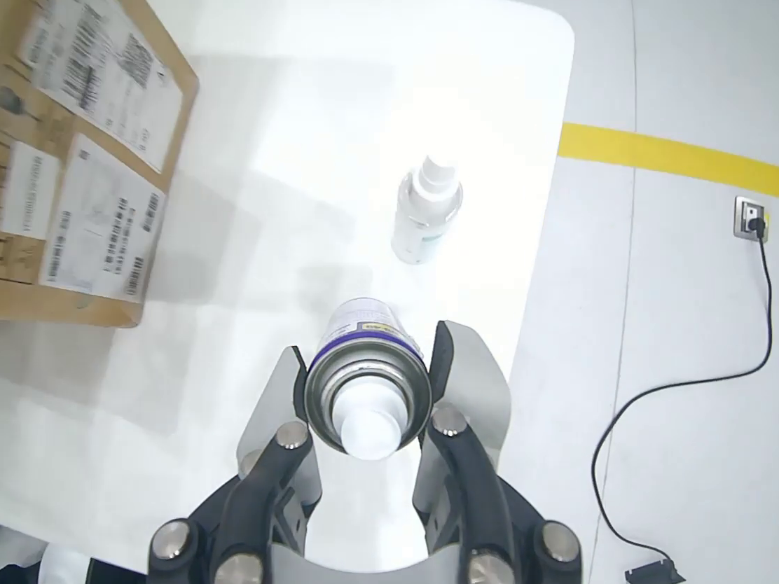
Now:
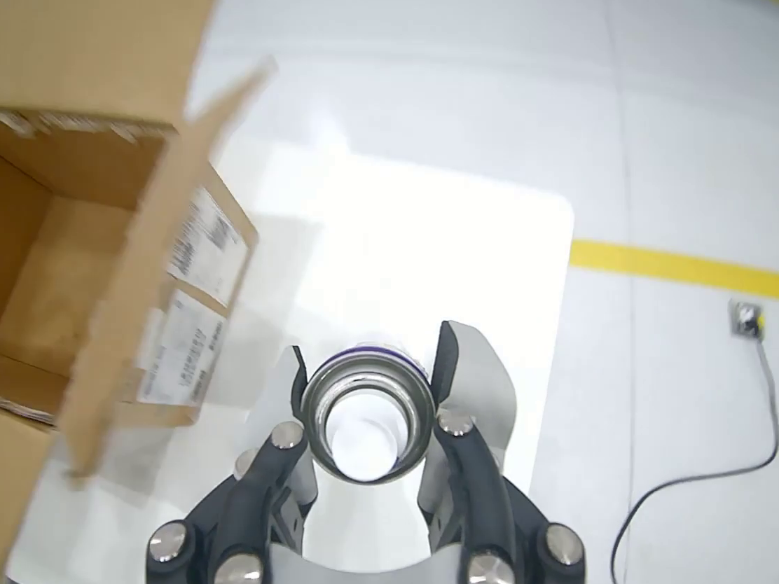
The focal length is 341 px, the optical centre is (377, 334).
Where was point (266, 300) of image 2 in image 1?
[211, 169]
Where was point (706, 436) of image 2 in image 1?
[696, 346]
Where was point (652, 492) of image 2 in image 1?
[638, 398]
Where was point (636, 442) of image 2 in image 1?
[625, 353]
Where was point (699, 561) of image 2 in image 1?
[679, 464]
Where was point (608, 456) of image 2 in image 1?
[597, 367]
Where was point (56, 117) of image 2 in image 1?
out of view
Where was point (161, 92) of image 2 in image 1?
out of view
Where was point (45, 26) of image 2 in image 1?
out of view
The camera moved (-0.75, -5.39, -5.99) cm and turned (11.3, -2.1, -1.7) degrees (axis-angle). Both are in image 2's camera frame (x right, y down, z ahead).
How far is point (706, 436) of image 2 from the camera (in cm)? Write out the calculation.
Same point in image 1: (696, 346)
Lens distortion: too large to triangulate
Depth ≈ 90.0 cm
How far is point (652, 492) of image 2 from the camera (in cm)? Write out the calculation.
Same point in image 1: (638, 398)
Lens distortion: too large to triangulate
Depth ≈ 87.3 cm
